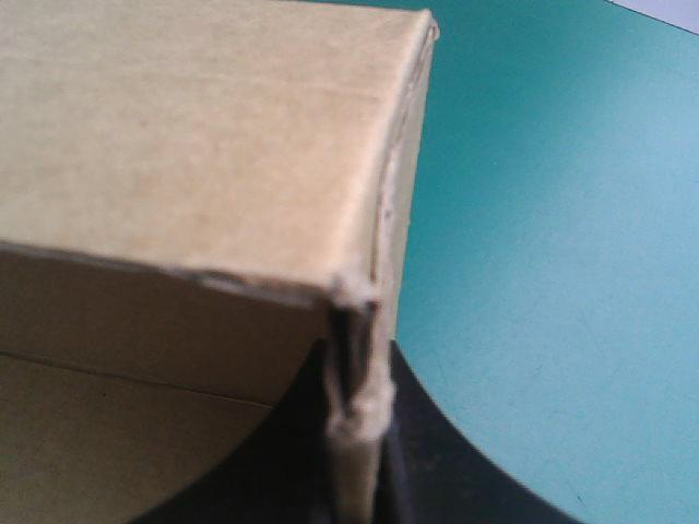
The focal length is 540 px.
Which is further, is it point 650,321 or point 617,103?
point 617,103

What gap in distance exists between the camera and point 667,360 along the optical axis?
0.838ft

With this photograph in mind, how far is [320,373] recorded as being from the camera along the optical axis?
100 millimetres

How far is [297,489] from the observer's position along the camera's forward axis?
66 mm

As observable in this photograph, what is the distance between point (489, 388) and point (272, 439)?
0.19m

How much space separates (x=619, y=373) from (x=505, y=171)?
0.420 ft

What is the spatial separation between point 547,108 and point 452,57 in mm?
77

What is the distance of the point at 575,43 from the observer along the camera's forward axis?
1.280ft

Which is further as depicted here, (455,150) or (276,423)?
(455,150)

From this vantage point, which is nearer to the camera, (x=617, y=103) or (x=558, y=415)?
(x=558, y=415)

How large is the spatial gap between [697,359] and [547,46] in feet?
0.77

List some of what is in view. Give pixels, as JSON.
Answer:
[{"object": "back wall", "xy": [198, 131]}]

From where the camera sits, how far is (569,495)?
0.734 feet

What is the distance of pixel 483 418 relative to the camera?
0.24m

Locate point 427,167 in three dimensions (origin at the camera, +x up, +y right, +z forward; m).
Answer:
(0.042, 0.048, 0.325)

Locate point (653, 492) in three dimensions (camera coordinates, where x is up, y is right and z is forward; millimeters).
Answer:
(-106, 126, 224)

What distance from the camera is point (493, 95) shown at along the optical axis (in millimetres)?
360

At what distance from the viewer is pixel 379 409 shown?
90 mm
